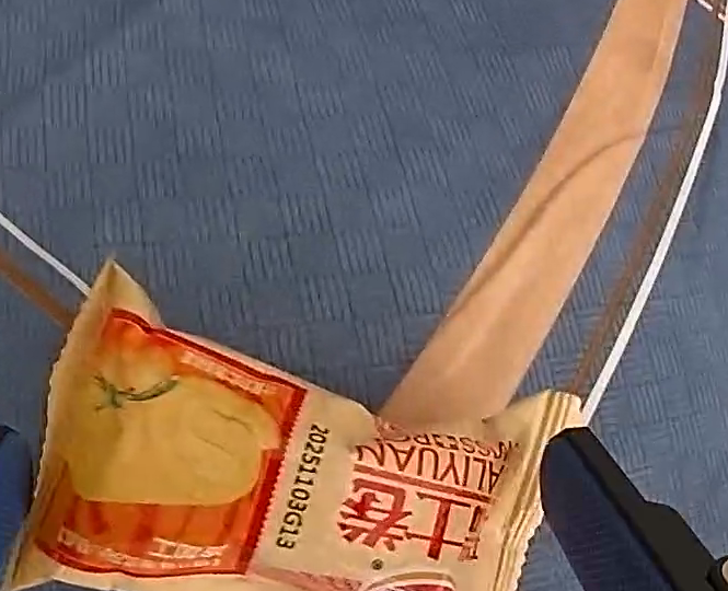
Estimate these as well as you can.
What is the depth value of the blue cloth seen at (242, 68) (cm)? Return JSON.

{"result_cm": 16.7}

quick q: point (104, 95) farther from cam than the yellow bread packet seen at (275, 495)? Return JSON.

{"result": true}

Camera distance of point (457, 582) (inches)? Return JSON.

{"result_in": 4.3}

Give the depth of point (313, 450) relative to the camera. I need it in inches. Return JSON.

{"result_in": 4.1}

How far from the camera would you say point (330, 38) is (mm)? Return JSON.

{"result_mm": 176}

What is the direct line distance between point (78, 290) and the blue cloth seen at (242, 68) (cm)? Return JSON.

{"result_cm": 7.2}

